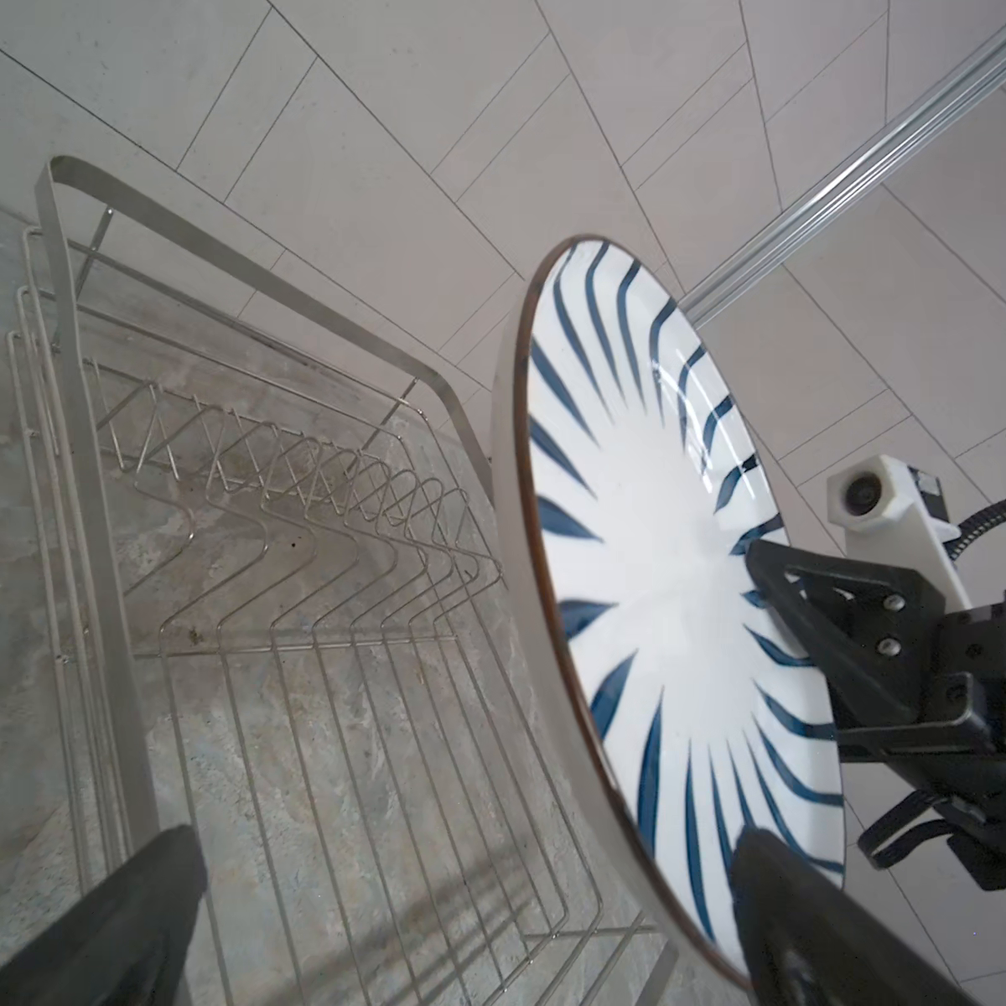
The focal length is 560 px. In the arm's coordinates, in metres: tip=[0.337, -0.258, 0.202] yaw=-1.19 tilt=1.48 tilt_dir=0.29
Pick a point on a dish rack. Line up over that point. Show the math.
Dish rack: pixel (292, 700)
Spot straight below the gripper: below the image
Gap right in the image ~ 0.052 m
Gap up in the image ~ 0.175 m
Image right, in the arm's axes = (cos(yaw), sin(yaw)) = (cos(-1.19), sin(-1.19)) = (0.372, -0.928)
Image up, in the arm's axes = (-sin(yaw), cos(yaw)) = (0.928, 0.372)
Move = gap right * image right + gap up * image up = 0.052 * (0.372, -0.928) + 0.175 * (0.928, 0.372) = (0.182, 0.017) m
Goal = tip + move = (0.337, -0.258) + (0.182, 0.017) = (0.519, -0.241) m
Length of the move = sqrt(0.182**2 + 0.017**2) = 0.183 m
Lined up before moving (within 0.02 m)? 0.183 >= 0.02, so no
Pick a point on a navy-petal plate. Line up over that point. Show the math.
Navy-petal plate: pixel (678, 686)
Spot straight below the gripper: below the image
Gap right in the image ~ 0.061 m
Gap up in the image ~ 0.058 m
Image right, in the arm's axes = (cos(yaw), sin(yaw)) = (cos(-1.19), sin(-1.19)) = (0.372, -0.928)
Image up, in the arm's axes = (-sin(yaw), cos(yaw)) = (0.928, 0.372)
Move = gap right * image right + gap up * image up = 0.061 * (0.372, -0.928) + 0.058 * (0.928, 0.372) = (0.077, -0.035) m
Goal = tip + move = (0.337, -0.258) + (0.077, -0.035) = (0.414, -0.293) m
Length of the move = sqrt(0.077**2 + (-0.035)**2) = 0.085 m
Lined up before moving (within 0.02 m)? 0.085 >= 0.02, so no
